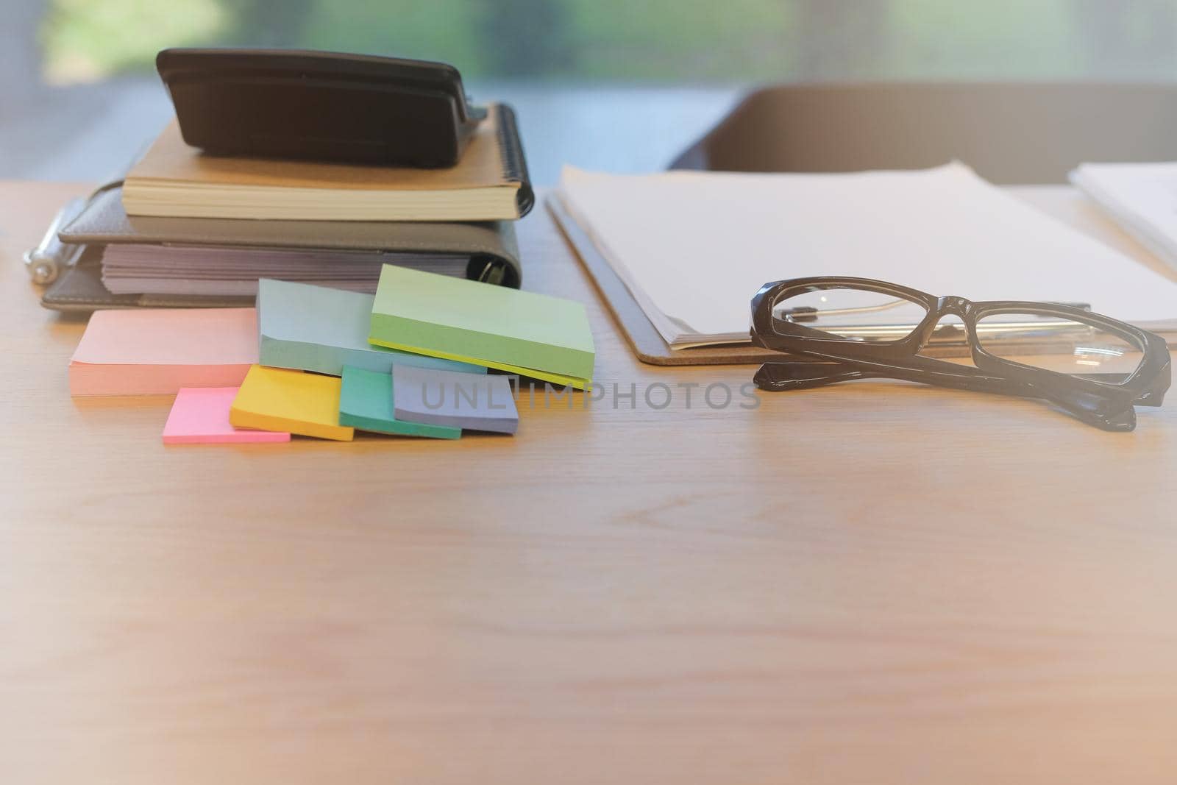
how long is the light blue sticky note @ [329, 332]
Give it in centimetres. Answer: 7.8
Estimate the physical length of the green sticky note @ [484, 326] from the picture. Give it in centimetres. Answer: 7.7
